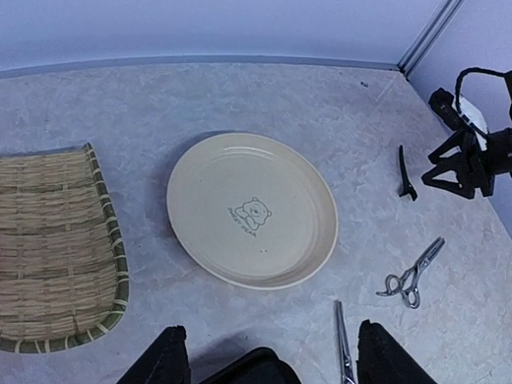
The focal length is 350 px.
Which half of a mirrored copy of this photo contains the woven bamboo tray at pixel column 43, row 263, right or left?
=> right
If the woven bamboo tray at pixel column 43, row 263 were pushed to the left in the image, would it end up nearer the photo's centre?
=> no
